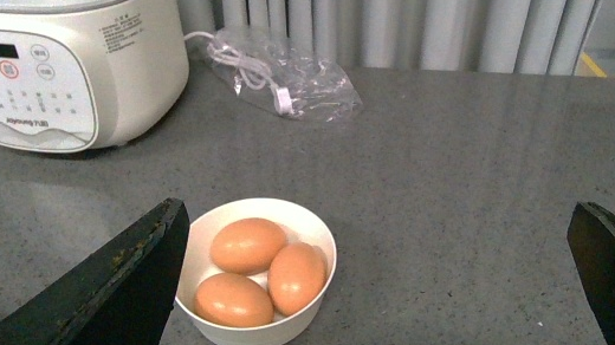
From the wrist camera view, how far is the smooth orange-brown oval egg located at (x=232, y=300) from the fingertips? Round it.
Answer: 24 centimetres.
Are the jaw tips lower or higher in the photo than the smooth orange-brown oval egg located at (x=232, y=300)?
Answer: Higher.
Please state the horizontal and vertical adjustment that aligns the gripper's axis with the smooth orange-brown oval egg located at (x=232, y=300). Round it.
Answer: 7 centimetres to the left and 19 centimetres down.
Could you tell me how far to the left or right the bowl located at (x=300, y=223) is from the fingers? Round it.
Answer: 3 centimetres to the left.
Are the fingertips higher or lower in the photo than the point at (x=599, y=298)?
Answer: Higher.
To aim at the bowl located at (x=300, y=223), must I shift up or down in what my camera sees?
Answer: Down.
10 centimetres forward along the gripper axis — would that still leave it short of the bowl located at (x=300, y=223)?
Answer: Yes.
